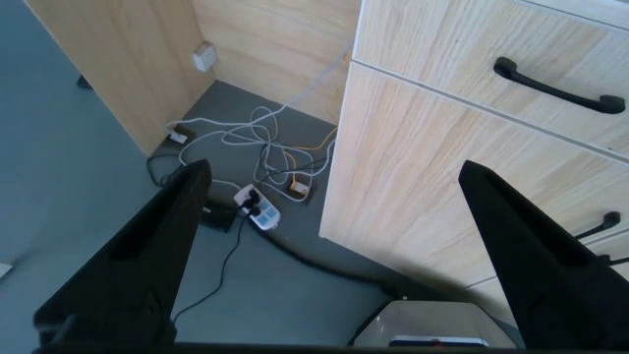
Prompt: Estimate depth: the black drawer handle at column 557, row 89.
Response: 32.5 cm

Prompt: Is it the point at column 23, row 38 or the point at column 247, row 167 that's closer to the camera?
Response: the point at column 247, row 167

Prompt: Camera-to-white power strip at column 257, row 208 range?
Response: 102.7 cm

Prompt: How far does the camera sit from the point at column 473, row 232?
Response: 62.3 cm

Prompt: How far off is the black drawer handle at column 557, row 89 from the white power strip at column 257, row 208?
Response: 83.7 cm

Prompt: How far into the scene is the point at column 116, row 197, counting from the camera?
Response: 103.8 cm

Prompt: Please report the distance between the lens and the point at column 61, row 138.
Response: 111.3 cm

